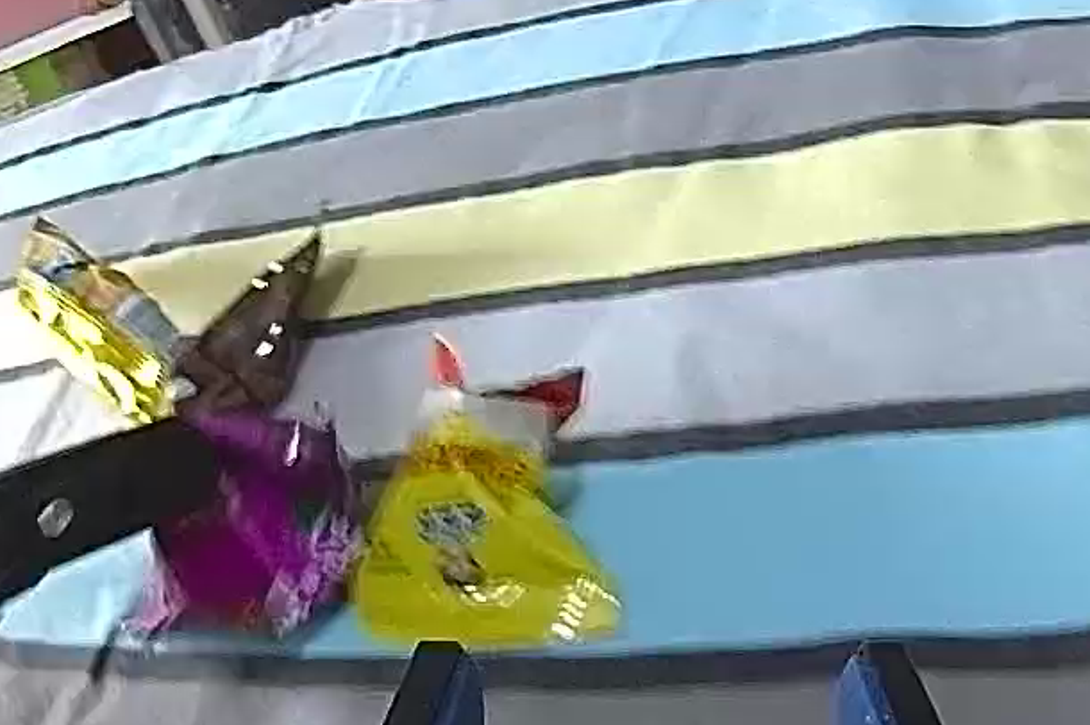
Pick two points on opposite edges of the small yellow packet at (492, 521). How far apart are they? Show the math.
Physical span ≈ 3.9 cm
Edges: (482, 645), (500, 435)
Apparent span = √((500 - 482)² + (645 - 435)²) = 211 px
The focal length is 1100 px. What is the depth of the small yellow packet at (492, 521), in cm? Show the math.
Distance from the camera = focal length · physical span / apparent span = 1100 · 3.9 / 211 = 20.3 cm
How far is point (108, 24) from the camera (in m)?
0.887
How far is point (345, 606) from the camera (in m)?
0.214
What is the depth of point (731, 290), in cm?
24.9
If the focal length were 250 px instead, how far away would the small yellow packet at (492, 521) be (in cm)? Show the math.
Distance from the camera = focal length · physical span / apparent span = 250 · 3.9 / 211 = 4.6 cm
